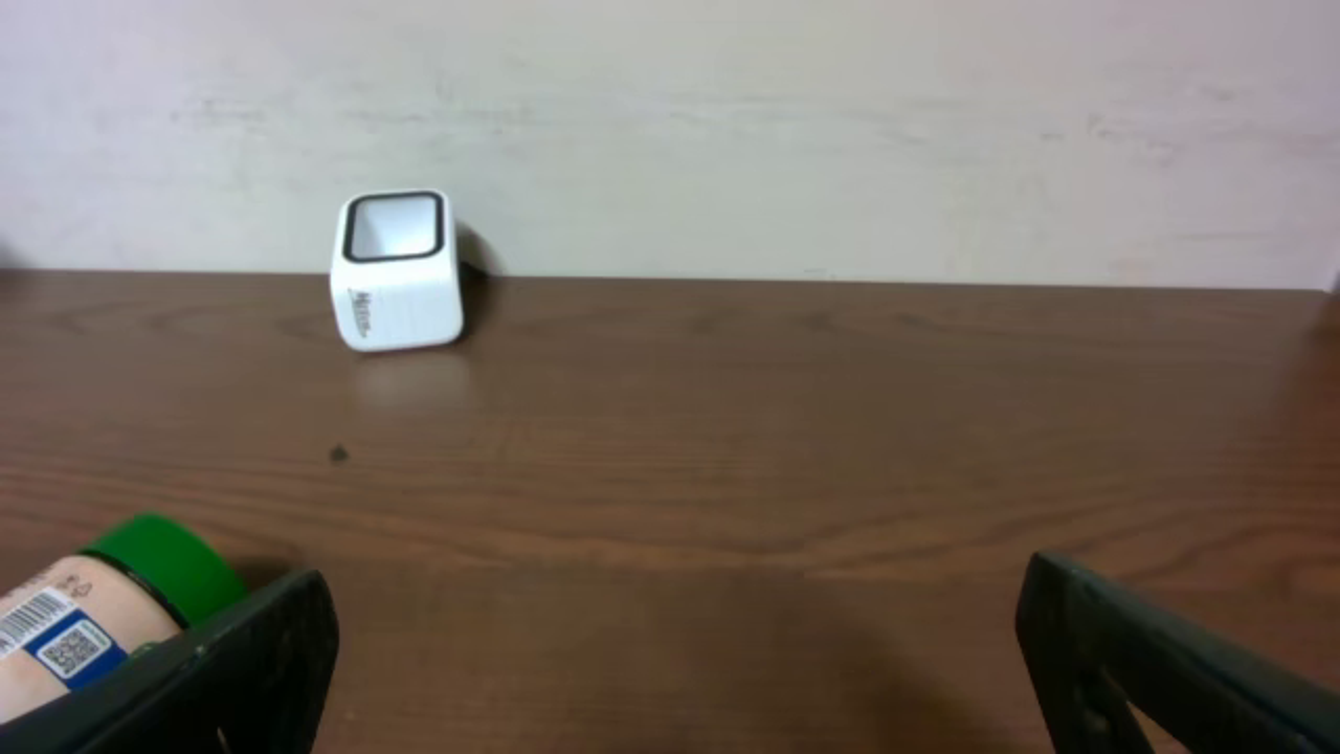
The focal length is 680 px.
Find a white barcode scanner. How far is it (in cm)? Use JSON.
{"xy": [392, 264], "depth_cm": 47.2}
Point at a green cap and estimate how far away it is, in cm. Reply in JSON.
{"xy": [151, 545], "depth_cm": 24.3}
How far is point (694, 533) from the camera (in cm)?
33.7
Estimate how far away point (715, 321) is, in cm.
53.1
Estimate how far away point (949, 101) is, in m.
0.507
